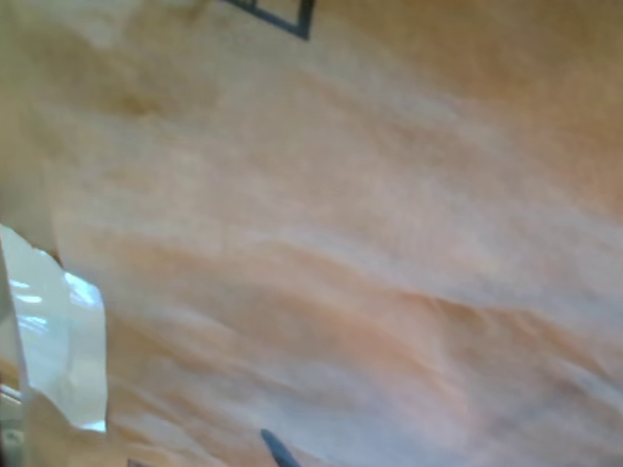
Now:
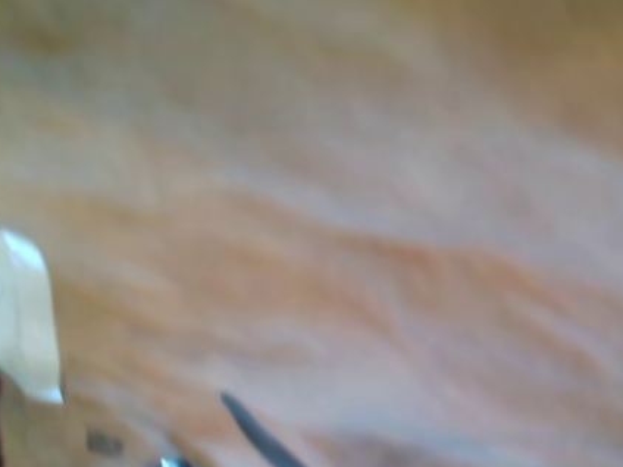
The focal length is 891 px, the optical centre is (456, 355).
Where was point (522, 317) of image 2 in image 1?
[558, 375]
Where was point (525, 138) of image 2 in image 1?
[576, 219]
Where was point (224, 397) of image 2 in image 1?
[264, 434]
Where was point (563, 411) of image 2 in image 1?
[591, 463]
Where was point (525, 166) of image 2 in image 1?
[573, 243]
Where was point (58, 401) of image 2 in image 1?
[101, 432]
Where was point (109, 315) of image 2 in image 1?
[161, 353]
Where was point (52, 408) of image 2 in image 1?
[95, 438]
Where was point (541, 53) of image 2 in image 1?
[597, 149]
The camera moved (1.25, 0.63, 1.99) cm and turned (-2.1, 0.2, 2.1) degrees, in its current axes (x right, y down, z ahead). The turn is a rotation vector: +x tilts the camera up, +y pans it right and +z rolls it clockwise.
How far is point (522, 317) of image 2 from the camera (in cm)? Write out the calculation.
Match in image 1: (558, 375)
Lens distortion: small
Corrected for the turn = (558, 375) rotated by (2.1, -0.2, -2.1) degrees = (555, 339)
Disparity in x = 555 − 522 = 33 px
Pixels from centre = 555 − 456 = 99 px
Depth = (focal length × move right − pixels from centre × move ahead) / disparity = (891 × 1.25 − 99 × 1.99) / 33 = (1113.75 − 197.01) / 33 = 916.74 / 33 = 27.8 cm
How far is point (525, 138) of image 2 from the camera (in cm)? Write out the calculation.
Match in image 1: (576, 219)
Lens distortion: small
Corrected for the turn = (576, 219) rotated by (2.1, -0.2, -2.1) degrees = (568, 181)
Disparity in x = 568 − 525 = 43 px
Pixels from centre = 568 − 456 = 112 px
Depth = (focal length × move right − pixels from centre × move ahead) / disparity = (891 × 1.25 − 112 × 1.99) / 43 = (1113.75 − 222.88) / 43 = 890.87 / 43 = 20.7 cm
